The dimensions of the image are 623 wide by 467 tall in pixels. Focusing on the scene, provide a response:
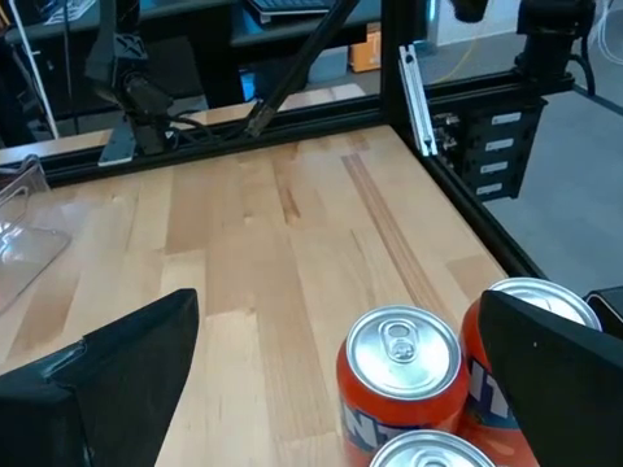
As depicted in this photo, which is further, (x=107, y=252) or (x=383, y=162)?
(x=383, y=162)

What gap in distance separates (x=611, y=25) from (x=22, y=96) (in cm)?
384.2

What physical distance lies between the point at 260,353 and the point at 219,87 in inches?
29.89

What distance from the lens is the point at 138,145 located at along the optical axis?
62.2cm

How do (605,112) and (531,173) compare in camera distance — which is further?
(605,112)

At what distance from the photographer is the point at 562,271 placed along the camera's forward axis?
146.1cm

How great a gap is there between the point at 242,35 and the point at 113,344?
3.110 feet

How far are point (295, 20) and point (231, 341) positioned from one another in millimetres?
786

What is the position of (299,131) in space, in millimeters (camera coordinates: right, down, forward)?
(-19, -152, 630)

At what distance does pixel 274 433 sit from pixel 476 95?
1.859 feet

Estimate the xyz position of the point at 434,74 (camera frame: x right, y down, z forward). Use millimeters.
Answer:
(839, -1094, 2944)

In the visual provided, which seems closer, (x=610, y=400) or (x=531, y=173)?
(x=610, y=400)

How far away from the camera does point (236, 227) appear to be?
486 millimetres

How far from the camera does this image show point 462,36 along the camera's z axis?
10.903 ft

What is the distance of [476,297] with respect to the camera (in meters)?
0.380

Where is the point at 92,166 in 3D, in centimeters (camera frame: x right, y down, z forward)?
(-32.4, -9.9, 60.3)

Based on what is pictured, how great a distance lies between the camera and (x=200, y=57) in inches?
35.61

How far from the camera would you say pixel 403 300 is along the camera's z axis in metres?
0.384

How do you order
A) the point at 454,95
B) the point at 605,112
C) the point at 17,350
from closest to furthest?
the point at 17,350, the point at 454,95, the point at 605,112

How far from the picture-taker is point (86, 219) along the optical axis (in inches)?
20.79

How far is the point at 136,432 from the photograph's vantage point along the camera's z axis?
0.244 feet

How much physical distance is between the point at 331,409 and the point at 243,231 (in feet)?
0.770

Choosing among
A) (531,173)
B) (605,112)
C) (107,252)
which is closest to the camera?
(107,252)
